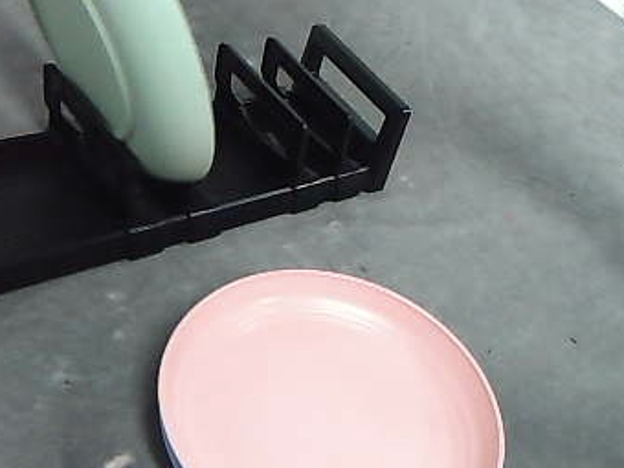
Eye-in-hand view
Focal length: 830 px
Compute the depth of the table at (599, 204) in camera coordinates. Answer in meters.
The table at (599, 204) sits about 0.743m away.

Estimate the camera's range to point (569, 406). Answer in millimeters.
Approximately 553mm.

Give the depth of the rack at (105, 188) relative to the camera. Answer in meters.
The rack at (105, 188) sits about 0.578m away.

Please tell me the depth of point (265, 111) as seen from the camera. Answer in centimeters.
It's roughly 63.9cm from the lens.

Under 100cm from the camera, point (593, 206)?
yes

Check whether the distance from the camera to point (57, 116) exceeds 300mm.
yes

